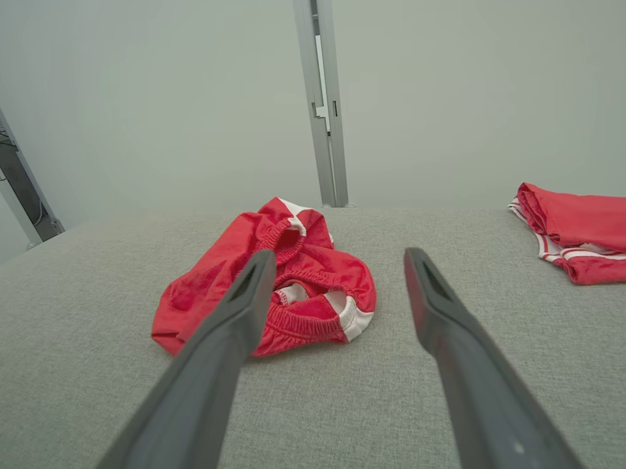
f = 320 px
The difference in camera distance, point x=55, y=28 minus point x=450, y=105, is 15.6 centimeters.
Point x=229, y=191 is at a depth of 96.1 centimeters.
Point x=570, y=324 is at a depth of 24.8 centimeters.
